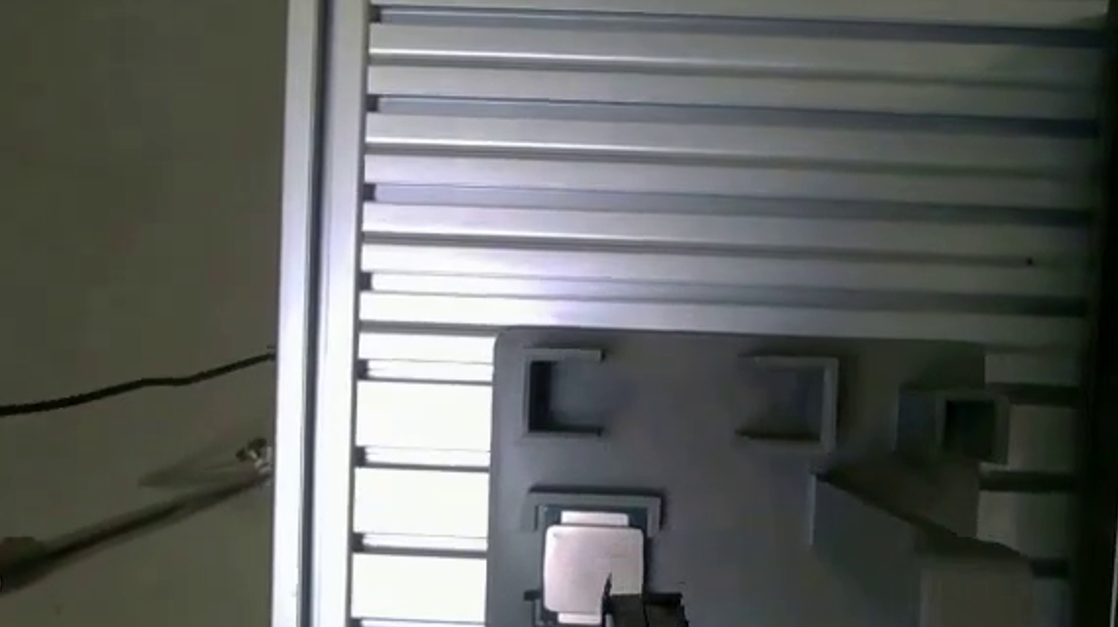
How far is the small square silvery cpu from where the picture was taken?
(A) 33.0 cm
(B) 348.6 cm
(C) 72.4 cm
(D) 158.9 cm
A
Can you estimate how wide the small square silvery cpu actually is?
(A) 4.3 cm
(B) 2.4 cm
A
